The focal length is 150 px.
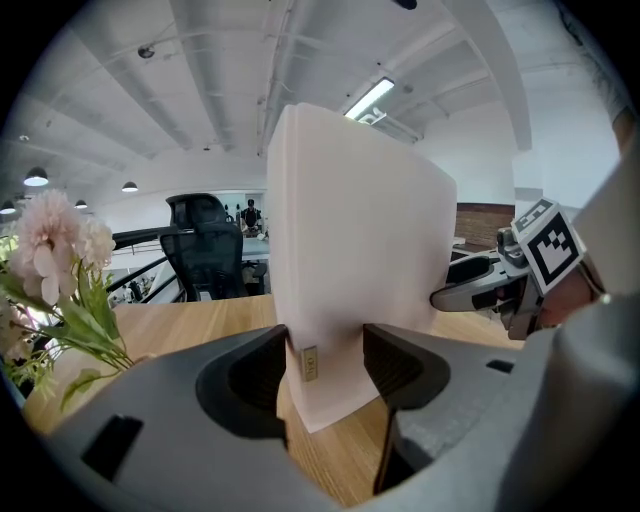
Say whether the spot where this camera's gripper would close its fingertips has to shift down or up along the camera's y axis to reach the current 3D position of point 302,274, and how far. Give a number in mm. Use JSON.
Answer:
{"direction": "up", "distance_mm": 42}

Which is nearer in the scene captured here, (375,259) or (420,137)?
(375,259)

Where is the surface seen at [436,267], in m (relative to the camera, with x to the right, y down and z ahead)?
(0.117, 0.016, 0.132)

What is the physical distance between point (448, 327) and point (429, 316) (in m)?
0.307

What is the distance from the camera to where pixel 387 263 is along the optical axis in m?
0.103

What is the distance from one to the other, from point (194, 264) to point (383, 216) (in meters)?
0.899

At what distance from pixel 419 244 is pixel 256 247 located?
1459 mm

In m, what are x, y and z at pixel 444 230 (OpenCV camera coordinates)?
(0.127, -0.023, 0.131)

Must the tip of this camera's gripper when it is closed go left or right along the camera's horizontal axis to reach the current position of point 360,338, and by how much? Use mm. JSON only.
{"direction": "right", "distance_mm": 21}

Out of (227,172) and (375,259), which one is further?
(227,172)

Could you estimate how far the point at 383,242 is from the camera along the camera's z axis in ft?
0.325

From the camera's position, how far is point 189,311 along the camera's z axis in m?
0.364

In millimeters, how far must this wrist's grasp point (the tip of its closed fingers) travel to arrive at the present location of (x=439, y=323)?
411

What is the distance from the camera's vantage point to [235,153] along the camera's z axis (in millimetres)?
4258

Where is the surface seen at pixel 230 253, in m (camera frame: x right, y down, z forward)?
(-0.462, 0.006, 0.698)

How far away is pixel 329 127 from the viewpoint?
0.069m

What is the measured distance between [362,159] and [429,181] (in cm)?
7.8

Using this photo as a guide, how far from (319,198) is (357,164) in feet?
0.112

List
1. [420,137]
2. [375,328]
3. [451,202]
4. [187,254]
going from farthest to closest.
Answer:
[420,137]
[187,254]
[451,202]
[375,328]

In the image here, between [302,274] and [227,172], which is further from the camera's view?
[227,172]

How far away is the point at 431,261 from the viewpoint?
0.127 meters

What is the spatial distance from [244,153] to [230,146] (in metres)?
0.584

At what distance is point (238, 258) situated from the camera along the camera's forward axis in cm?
73.4

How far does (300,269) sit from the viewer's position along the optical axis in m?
0.076

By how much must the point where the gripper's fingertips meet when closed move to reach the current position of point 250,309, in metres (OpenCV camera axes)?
(-0.222, 0.120, 0.305)

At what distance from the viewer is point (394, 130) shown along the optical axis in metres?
2.199

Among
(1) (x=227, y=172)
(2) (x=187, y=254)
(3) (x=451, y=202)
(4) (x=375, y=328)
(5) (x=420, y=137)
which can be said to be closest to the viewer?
(4) (x=375, y=328)
